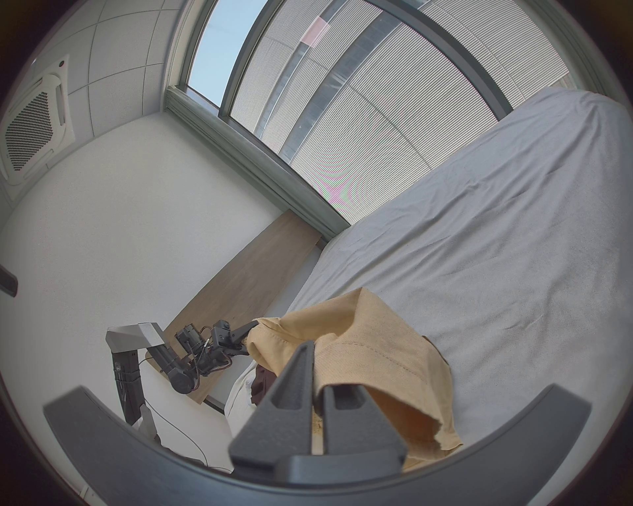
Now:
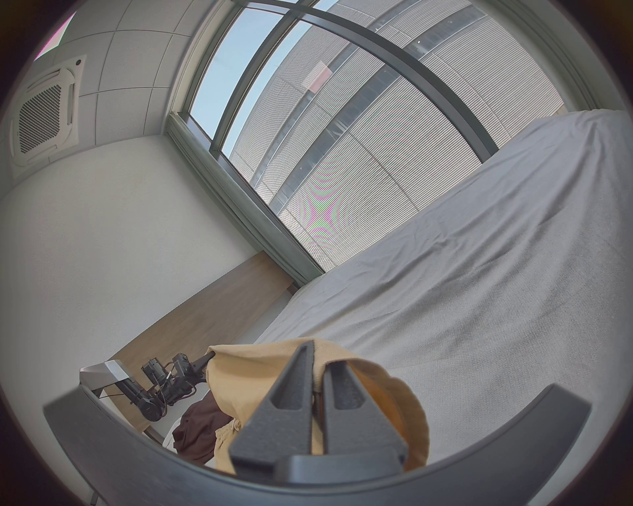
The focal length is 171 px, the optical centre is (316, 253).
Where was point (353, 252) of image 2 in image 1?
[378, 203]
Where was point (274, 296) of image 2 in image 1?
[306, 251]
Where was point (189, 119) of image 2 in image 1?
[188, 90]
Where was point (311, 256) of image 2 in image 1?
[337, 210]
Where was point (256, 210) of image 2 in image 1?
[279, 170]
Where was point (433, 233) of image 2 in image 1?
[463, 179]
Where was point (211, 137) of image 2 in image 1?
[217, 104]
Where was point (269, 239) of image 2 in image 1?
[296, 197]
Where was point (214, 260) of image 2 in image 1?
[244, 223]
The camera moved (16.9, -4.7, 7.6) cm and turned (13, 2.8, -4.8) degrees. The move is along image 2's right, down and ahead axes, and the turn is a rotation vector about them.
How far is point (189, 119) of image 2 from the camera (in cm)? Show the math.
Match in image 1: (188, 90)
Lens distortion: too large to triangulate
Depth by eye ≈ 144.2 cm
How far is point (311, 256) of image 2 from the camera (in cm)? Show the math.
Match in image 1: (337, 210)
Lens distortion: small
Corrected for the turn = (337, 210) rotated by (-13, -2.8, 4.8) degrees = (330, 251)
Shift in x = 330 - 311 = 19 px
Pixels from centre = 330 - 316 = 14 px
Depth = (focal length · move right - pixels from centre · move ahead) / shift = (171 · 16.9 - 14 · 7.6) / 19 = (2889.9 - 106.4) / 19 = 2783.5 / 19 = 146.5 cm
